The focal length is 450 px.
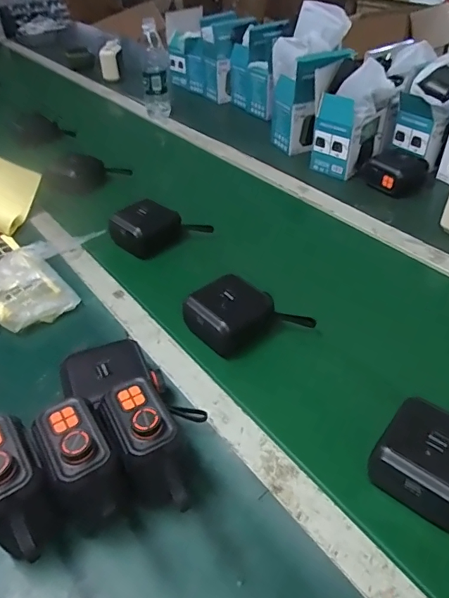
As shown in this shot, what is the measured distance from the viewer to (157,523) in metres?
0.415

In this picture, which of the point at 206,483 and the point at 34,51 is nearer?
the point at 206,483

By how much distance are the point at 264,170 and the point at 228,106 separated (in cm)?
35.0

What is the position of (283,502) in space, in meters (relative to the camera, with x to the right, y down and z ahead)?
(0.055, 0.191, 0.421)

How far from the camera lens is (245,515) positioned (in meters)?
0.416

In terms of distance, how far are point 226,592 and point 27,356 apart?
36.3 cm

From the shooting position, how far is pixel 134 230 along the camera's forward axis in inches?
27.24

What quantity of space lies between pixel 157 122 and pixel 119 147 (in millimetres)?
338

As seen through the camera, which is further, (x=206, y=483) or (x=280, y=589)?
(x=206, y=483)

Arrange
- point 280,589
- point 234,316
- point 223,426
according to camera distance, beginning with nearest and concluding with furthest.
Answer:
point 280,589
point 223,426
point 234,316

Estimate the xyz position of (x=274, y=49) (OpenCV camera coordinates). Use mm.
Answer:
(107, -532, 957)

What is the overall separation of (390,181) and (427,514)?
608 mm

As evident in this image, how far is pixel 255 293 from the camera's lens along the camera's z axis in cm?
57.3

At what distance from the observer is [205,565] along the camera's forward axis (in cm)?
38.7

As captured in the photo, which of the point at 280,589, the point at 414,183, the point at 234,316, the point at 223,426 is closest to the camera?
the point at 280,589

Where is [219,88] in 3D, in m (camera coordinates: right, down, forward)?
(-0.014, -0.576, 1.226)

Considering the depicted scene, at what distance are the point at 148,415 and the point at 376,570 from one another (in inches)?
9.16

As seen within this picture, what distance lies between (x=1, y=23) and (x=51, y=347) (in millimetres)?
1901

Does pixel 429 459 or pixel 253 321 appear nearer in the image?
pixel 429 459

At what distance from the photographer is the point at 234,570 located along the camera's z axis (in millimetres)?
382

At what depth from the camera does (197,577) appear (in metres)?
0.378

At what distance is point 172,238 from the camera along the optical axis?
0.758 m

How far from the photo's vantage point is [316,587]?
0.361m
